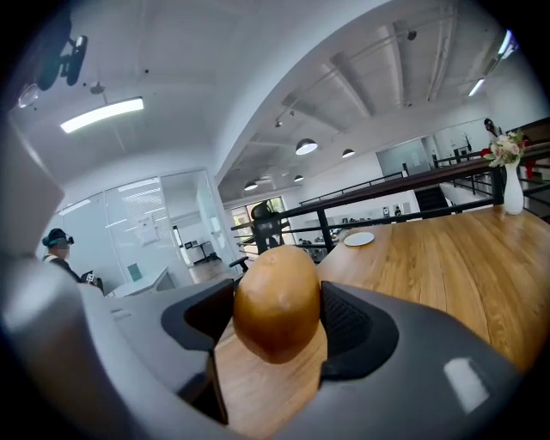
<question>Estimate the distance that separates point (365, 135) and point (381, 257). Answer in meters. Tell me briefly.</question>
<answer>Around 6.4 metres, point to point.</answer>
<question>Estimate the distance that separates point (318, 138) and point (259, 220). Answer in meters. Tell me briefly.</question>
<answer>Around 5.4 metres, point to point.</answer>
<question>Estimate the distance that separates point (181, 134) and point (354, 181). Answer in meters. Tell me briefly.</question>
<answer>Around 6.6 metres, point to point.</answer>
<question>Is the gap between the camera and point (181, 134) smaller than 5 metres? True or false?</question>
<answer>True.</answer>
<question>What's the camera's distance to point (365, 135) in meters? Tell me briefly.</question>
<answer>Around 4.3 metres.</answer>
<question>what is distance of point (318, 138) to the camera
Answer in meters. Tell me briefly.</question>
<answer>That's 5.0 metres.</answer>
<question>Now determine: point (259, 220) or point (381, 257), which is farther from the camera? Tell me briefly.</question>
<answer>I'd go with point (259, 220).</answer>
